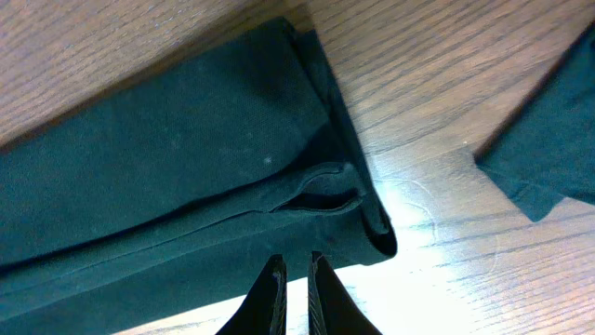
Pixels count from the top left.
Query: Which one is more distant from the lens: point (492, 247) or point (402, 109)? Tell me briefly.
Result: Point (492, 247).
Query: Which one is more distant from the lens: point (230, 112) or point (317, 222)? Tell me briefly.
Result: Point (317, 222).
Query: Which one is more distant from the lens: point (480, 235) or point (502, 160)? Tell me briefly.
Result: Point (480, 235).
